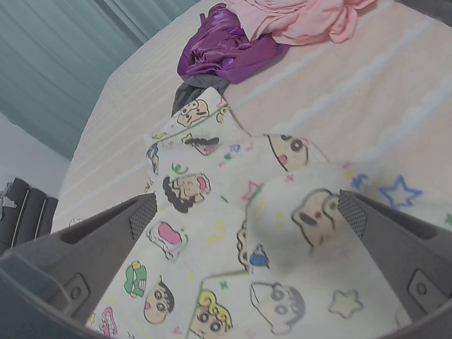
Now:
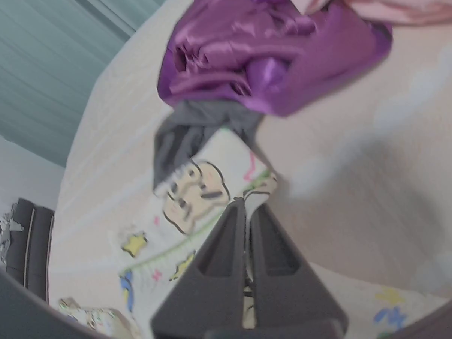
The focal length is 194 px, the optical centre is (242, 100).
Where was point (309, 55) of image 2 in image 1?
[243, 57]
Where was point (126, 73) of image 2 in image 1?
[143, 70]
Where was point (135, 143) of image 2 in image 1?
[156, 107]
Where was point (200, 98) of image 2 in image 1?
[200, 73]
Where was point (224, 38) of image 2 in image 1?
[213, 49]
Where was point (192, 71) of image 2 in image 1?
[197, 63]
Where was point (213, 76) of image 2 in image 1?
[207, 64]
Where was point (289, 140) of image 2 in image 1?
[236, 92]
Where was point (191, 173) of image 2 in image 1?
[194, 104]
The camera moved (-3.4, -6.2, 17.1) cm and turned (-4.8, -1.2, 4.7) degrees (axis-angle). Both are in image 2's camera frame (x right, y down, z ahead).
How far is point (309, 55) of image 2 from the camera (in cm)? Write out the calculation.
Same point in image 1: (243, 57)
Lens distortion: small
With the camera's turn undone = (243, 57) rotated by (4.8, 1.2, -4.7) degrees = (243, 39)
Parallax in x = 243 - 309 = -66 px
Pixels from centre = 243 - 242 = 1 px
Depth = (focal length * move right - pixels from centre * move ahead) / parallax = (194 * (-3.4) - 1 * 17.1) / (-66) = (-659.6 - 17.1) / (-66) = -676.7 / (-66) = 10.3 cm
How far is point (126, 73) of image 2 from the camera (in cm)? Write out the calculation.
Same point in image 1: (143, 70)
Lens distortion: too large to triangulate
Depth by eye ~ 49.3 cm
